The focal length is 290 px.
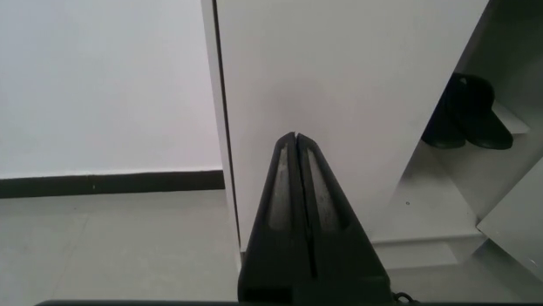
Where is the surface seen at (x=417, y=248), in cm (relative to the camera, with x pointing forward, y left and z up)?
(62.3, -32.1, -21.0)

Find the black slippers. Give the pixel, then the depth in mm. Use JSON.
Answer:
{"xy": [470, 117], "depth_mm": 432}

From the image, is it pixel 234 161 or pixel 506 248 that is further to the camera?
pixel 506 248

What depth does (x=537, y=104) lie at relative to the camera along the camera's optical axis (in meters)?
0.434

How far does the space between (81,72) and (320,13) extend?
49.1cm

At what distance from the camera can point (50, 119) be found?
0.587 meters

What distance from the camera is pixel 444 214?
0.561m

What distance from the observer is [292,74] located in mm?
261

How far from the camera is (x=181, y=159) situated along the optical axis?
68.2cm

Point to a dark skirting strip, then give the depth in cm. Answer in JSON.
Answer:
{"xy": [109, 183], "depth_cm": 70.8}

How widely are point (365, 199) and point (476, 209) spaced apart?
306 millimetres

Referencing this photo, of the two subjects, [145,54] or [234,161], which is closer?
[234,161]

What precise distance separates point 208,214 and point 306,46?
542 millimetres

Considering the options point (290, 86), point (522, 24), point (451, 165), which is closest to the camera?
point (290, 86)

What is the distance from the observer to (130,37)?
1.612 ft

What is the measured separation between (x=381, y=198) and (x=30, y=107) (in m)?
0.674

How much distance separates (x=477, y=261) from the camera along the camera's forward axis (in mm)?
634

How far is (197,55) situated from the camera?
1.698ft

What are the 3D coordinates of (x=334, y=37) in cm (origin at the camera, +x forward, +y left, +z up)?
(24.4, -5.3, 9.8)
